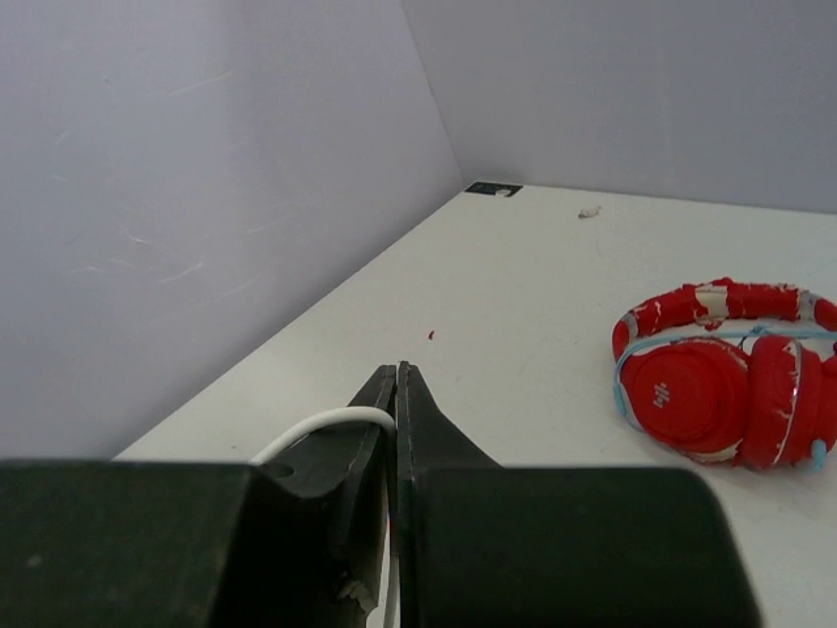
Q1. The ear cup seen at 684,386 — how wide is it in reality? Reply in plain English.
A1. Roughly 7.9 cm.

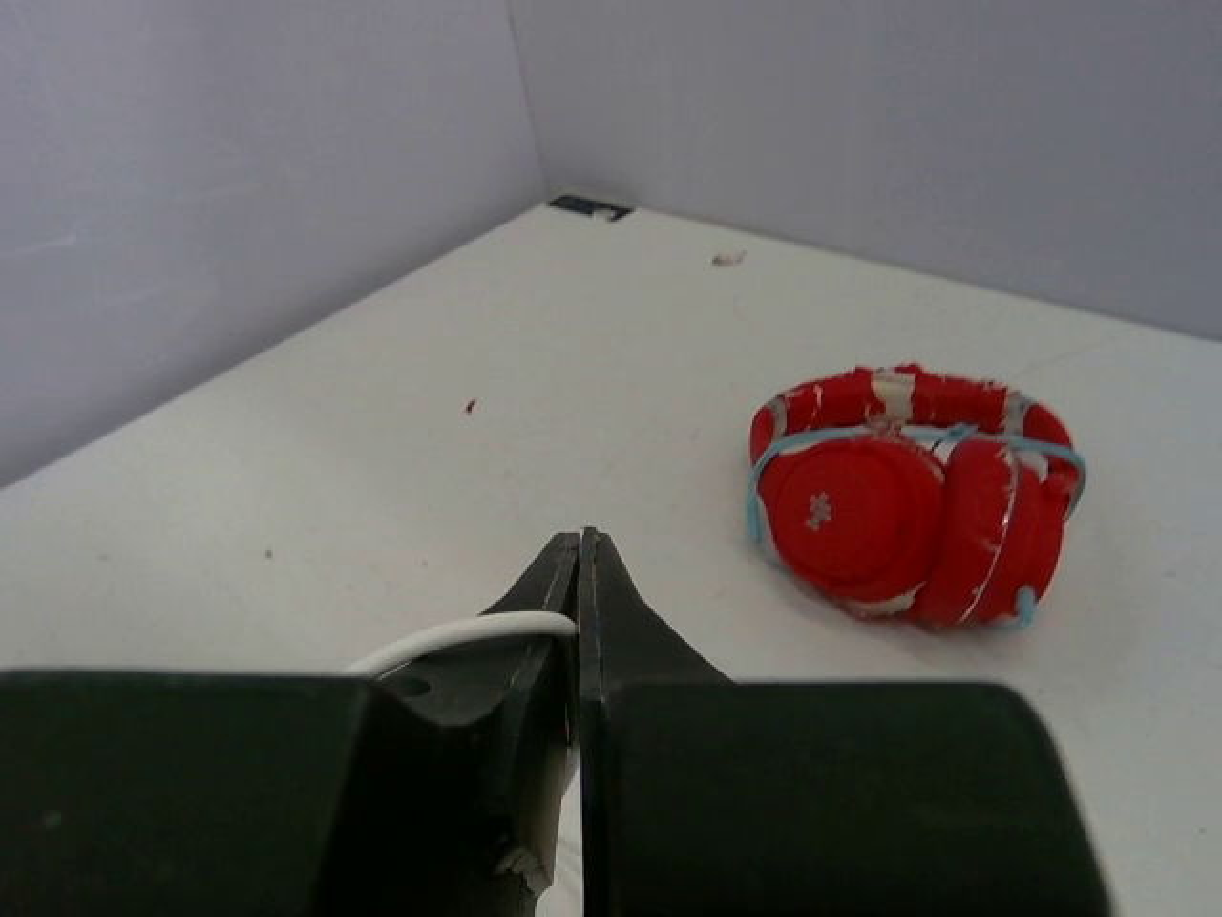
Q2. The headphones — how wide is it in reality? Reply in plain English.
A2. Roughly 14.2 cm.

